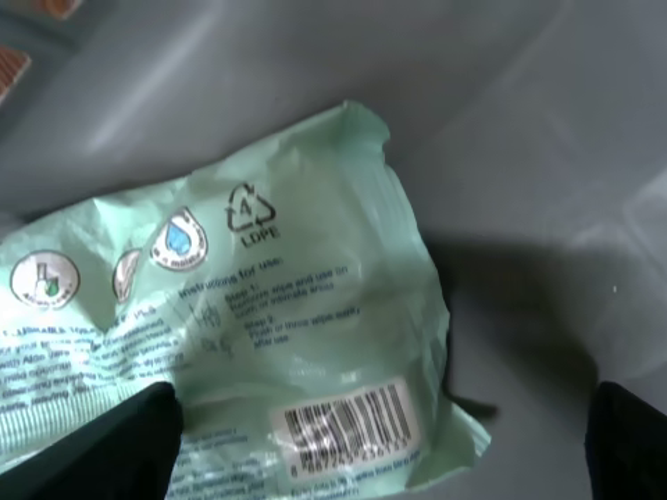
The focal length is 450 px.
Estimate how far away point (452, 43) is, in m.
0.09
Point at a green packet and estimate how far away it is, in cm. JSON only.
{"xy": [232, 282], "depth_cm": 9.1}
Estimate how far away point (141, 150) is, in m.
0.11
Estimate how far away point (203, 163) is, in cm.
10.7
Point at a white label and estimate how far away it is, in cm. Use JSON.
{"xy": [350, 429], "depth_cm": 8.8}
